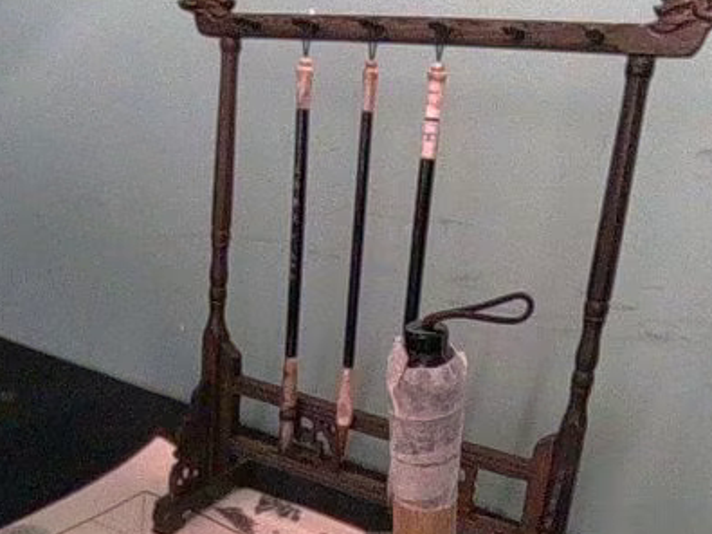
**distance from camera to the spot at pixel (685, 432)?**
approx. 0.462 m

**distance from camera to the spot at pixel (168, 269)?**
approx. 0.701 m

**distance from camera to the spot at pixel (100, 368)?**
approx. 0.782 m

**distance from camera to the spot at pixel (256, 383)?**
approx. 0.493 m

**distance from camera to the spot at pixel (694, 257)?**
approx. 0.444 m

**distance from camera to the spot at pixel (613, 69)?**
approx. 0.454 m

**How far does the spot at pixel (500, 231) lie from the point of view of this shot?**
approx. 0.512 m

